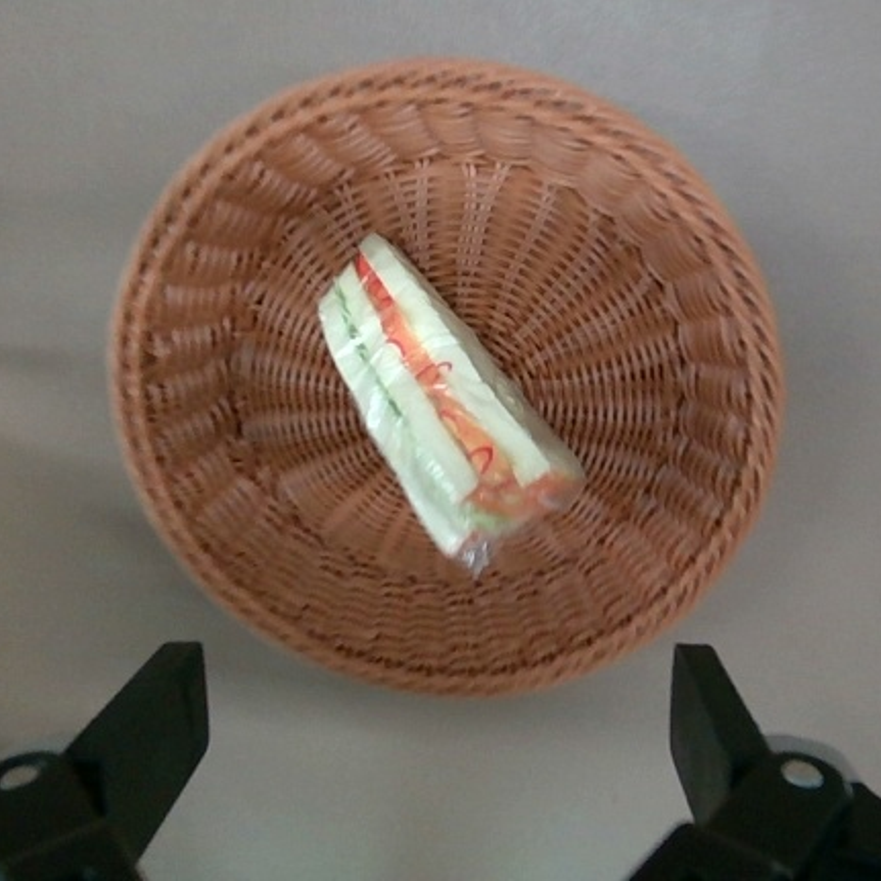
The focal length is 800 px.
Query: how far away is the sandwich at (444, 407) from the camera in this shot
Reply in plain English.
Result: I'd estimate 30.1 cm.
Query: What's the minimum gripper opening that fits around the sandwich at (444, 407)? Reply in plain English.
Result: I'd estimate 5.8 cm.
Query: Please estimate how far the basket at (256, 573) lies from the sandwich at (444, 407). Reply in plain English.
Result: 16.0 cm
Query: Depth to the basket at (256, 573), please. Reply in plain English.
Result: The depth is 39.4 cm.
